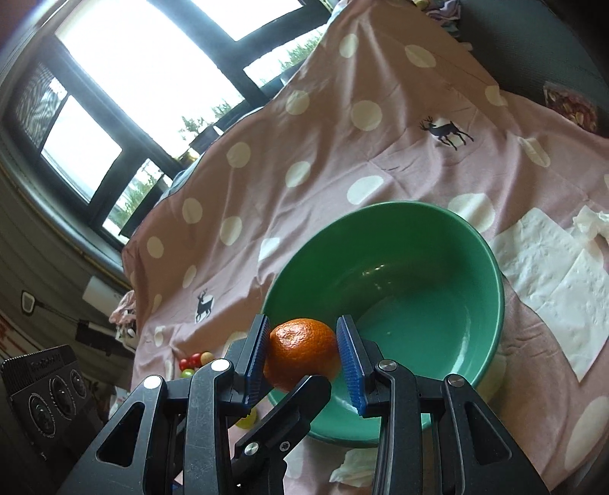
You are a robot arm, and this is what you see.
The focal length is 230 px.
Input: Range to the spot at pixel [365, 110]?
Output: 39.2 cm
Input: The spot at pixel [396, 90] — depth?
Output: 33.8 cm
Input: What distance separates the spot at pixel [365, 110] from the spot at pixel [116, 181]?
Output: 130.6 cm
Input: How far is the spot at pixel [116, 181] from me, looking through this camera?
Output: 94.7 cm
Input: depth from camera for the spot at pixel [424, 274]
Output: 20.8 cm
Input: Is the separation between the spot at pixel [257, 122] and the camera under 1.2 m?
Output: yep
